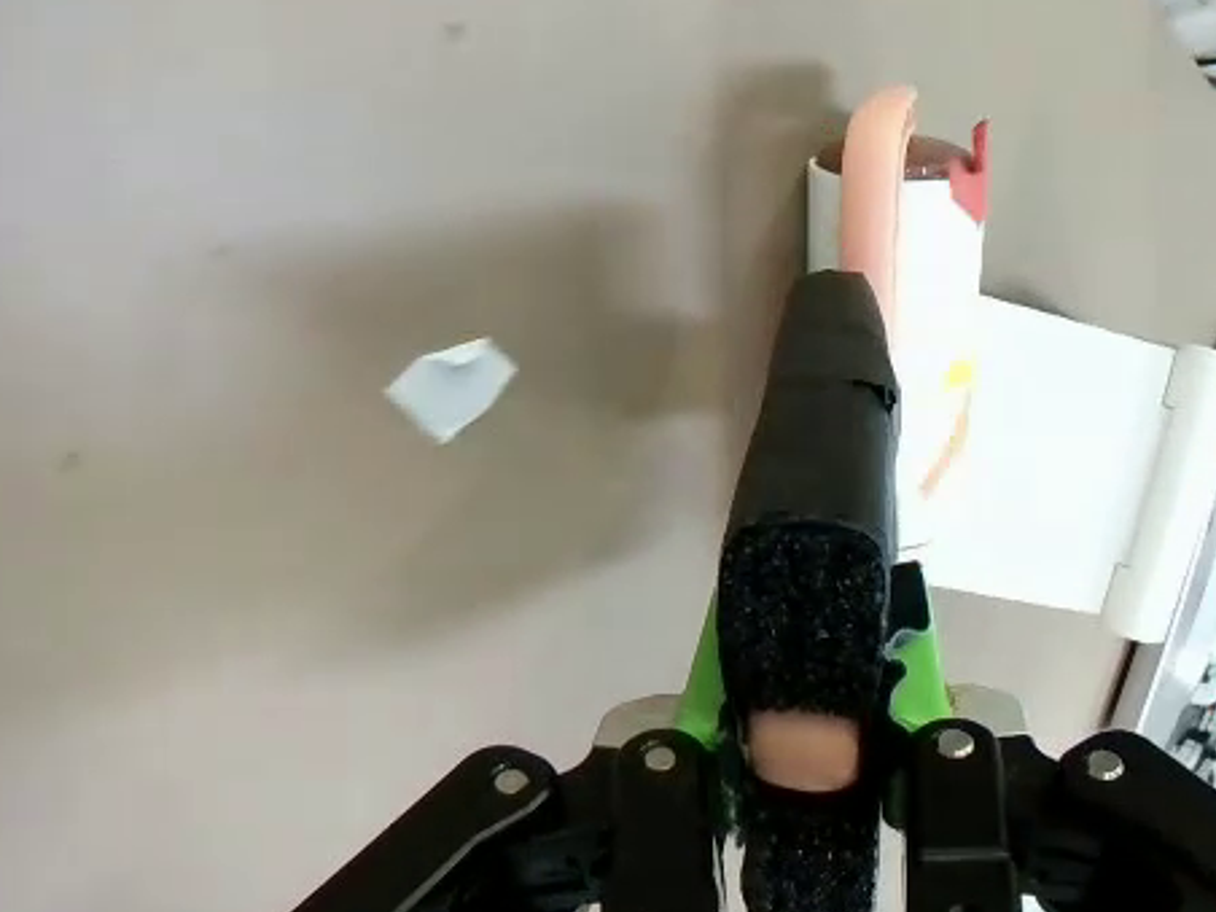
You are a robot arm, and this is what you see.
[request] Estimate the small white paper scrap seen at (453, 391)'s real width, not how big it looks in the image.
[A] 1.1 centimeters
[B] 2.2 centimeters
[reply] B
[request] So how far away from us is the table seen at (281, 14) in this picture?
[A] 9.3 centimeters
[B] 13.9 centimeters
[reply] B
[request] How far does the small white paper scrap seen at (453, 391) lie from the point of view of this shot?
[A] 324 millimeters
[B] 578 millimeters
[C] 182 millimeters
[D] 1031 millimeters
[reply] C
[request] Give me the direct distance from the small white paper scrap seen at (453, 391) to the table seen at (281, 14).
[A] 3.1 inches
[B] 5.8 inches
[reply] A
